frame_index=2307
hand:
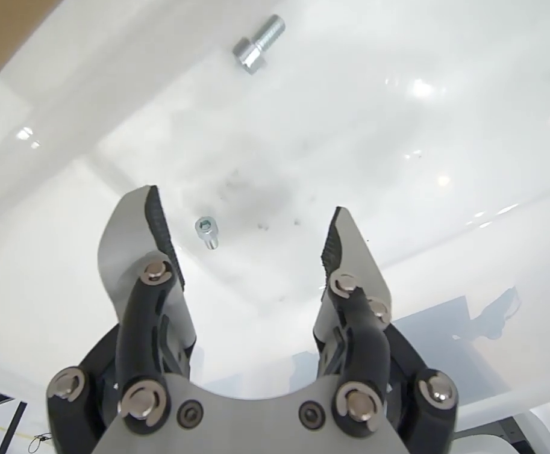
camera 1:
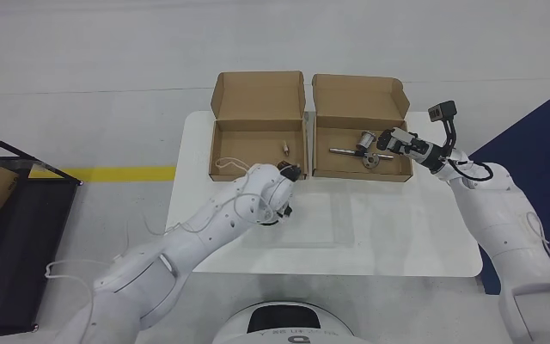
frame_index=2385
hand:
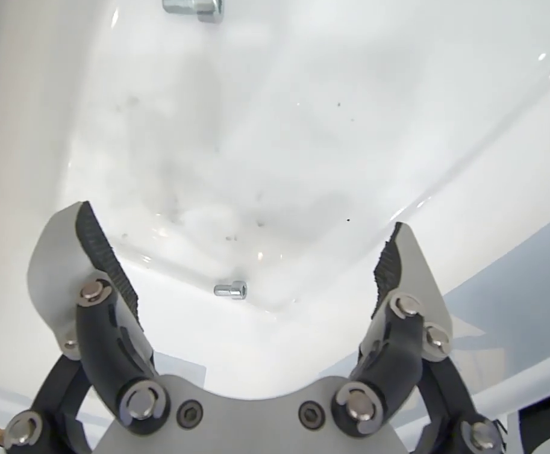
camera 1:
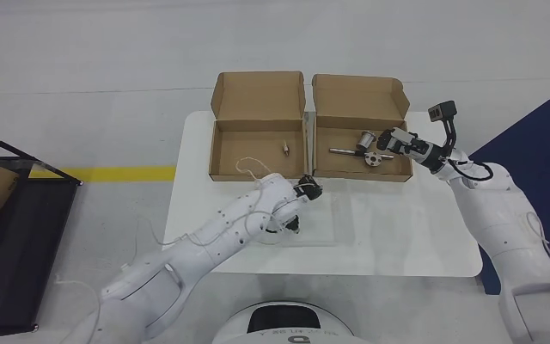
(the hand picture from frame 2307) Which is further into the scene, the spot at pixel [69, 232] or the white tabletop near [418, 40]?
the spot at pixel [69, 232]
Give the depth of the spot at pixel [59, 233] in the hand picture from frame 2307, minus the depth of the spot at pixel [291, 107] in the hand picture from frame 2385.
3.3 cm
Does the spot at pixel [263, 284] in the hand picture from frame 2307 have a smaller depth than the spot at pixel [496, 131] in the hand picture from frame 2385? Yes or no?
no
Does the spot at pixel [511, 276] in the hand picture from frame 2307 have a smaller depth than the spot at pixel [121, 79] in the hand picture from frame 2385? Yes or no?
no
